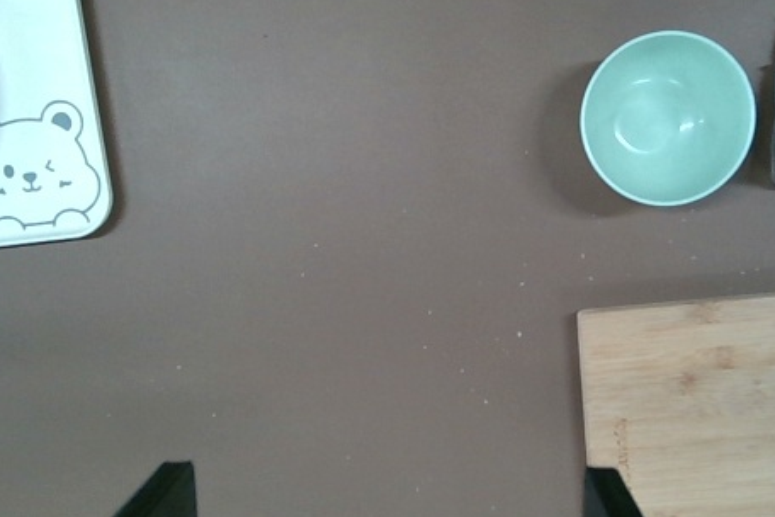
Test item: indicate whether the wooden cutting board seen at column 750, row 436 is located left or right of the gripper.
right
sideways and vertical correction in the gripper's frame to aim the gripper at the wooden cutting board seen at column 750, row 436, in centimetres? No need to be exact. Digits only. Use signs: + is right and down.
[26, 13]
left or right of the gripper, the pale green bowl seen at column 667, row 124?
right
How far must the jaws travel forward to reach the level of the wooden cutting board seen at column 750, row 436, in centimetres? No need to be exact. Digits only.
34
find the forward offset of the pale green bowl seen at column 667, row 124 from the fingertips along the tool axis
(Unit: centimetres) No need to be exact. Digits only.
35
